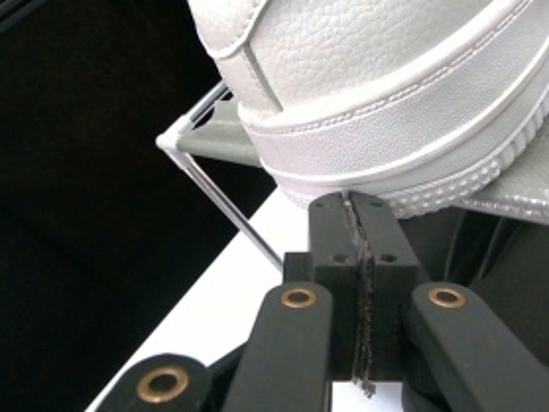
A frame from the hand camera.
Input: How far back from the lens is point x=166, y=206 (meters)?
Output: 1.249
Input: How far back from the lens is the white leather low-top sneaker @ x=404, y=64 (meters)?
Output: 0.088
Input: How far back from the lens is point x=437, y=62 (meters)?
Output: 0.085
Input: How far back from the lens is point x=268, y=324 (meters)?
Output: 0.065
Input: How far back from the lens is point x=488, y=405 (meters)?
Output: 0.048
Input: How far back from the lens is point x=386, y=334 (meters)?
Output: 0.080
